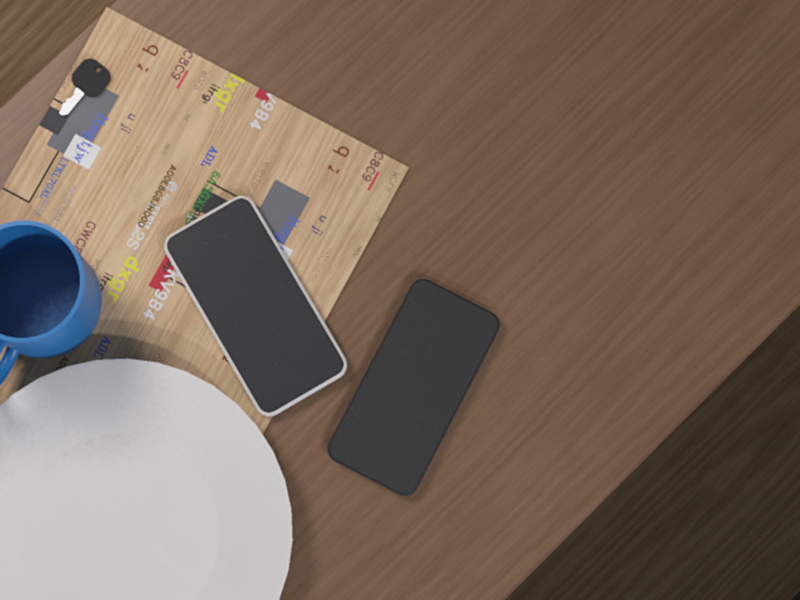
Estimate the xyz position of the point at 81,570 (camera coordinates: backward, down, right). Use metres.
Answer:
(-1.531, 0.193, -0.227)

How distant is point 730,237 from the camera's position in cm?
157.7

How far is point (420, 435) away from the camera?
1.545 meters

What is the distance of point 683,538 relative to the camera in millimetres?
2276

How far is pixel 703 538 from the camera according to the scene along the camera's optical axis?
7.467 ft

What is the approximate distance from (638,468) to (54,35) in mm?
787

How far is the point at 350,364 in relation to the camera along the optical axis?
5.118ft

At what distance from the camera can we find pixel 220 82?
158.6 cm

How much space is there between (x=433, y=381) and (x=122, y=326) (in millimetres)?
229

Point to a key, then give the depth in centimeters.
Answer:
(87, 82), 158.0 centimeters

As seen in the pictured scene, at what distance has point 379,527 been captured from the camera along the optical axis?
60.79 inches

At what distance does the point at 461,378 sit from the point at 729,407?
807 mm

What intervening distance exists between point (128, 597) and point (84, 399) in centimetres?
14.5

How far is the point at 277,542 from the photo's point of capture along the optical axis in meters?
1.520

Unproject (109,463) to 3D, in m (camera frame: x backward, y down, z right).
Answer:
(-1.542, 0.117, -0.209)
